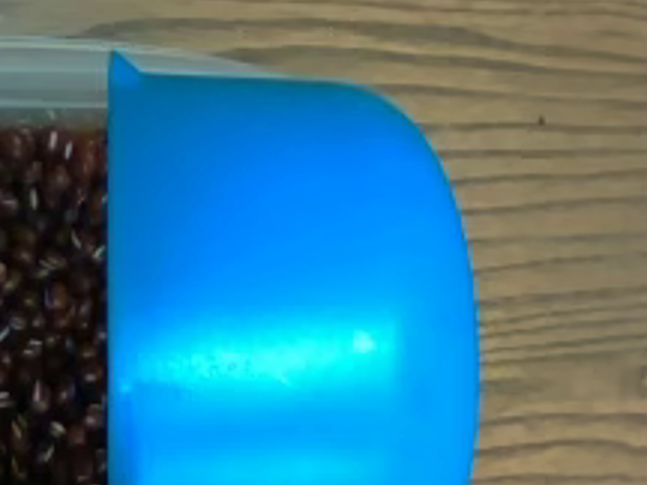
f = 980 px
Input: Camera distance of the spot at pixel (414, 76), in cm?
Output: About 31.9 centimetres.
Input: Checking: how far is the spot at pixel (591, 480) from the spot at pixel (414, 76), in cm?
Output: About 16.0 centimetres.
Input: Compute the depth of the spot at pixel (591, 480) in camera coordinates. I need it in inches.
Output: I'd say 14.4 inches.
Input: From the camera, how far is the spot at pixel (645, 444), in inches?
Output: 15.0 inches, roughly.
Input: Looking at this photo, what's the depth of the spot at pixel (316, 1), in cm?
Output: Close to 29.9 centimetres.
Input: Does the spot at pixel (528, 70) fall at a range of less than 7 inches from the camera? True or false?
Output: False
